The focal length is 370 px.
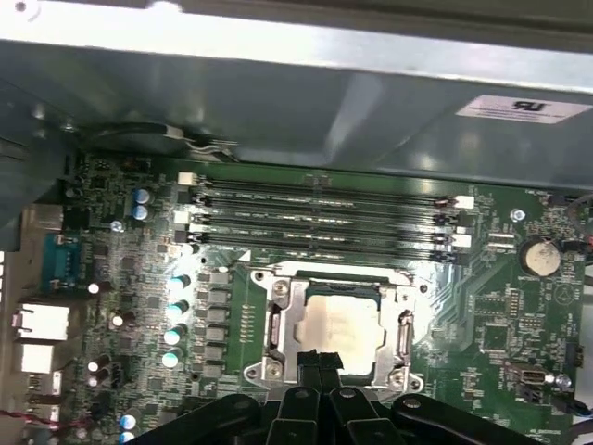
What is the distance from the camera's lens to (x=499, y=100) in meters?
0.10

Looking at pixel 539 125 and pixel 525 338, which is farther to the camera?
pixel 525 338

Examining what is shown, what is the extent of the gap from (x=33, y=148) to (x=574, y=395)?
32.8 cm

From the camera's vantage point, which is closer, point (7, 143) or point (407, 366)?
point (7, 143)

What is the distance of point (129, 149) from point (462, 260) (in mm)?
192

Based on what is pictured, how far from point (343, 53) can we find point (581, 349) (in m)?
0.24

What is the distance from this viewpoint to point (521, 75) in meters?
0.06

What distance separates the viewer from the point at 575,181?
195mm

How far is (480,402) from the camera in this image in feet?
0.70

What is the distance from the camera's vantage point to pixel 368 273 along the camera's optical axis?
0.21m

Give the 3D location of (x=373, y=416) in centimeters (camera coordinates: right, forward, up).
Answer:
(2.1, 9.9, -5.2)

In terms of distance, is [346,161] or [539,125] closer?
[539,125]

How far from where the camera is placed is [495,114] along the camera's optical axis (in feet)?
0.35

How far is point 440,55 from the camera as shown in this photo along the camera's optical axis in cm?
6.1

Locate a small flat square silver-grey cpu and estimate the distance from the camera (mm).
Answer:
(342, 325), 205 mm

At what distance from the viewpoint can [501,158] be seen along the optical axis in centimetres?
16.1

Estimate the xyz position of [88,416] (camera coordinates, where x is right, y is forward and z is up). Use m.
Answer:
(-0.110, 0.191, -0.100)

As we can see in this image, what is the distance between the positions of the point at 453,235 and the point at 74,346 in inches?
8.51

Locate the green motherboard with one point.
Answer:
[491, 315]

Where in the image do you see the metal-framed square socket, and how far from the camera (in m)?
(277, 320), 0.206 m
